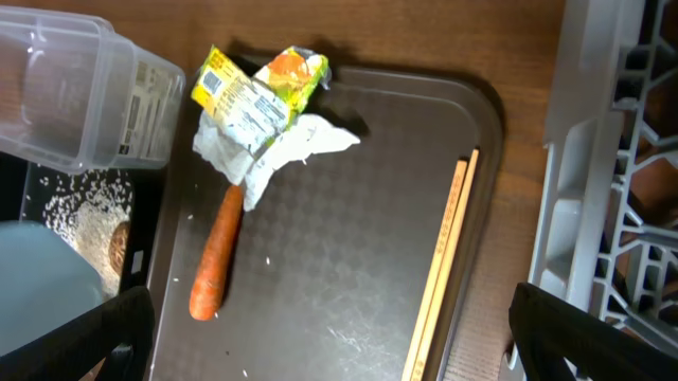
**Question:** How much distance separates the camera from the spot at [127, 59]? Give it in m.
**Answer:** 0.300

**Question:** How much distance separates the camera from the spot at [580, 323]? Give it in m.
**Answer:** 0.068

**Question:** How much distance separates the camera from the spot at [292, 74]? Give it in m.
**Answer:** 0.283

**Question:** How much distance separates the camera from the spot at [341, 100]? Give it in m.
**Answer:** 0.297

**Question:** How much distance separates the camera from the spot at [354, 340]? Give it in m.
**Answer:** 0.288

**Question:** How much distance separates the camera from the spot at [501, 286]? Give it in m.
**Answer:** 0.251

